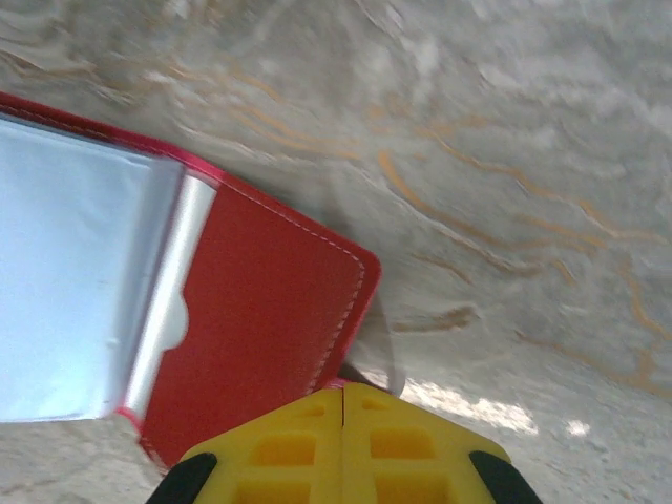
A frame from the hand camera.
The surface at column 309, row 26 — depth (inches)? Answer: It's roughly 4.5 inches from the lens.
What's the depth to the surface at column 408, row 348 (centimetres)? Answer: Looks like 12.0 centimetres.
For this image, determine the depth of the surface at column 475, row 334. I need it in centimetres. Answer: Somewhere near 11.4 centimetres.
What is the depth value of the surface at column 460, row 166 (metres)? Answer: Looks like 0.108 metres.
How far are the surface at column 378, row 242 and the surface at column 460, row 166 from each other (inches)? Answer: roughly 1.2 inches
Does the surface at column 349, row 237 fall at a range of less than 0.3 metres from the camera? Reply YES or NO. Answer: YES.
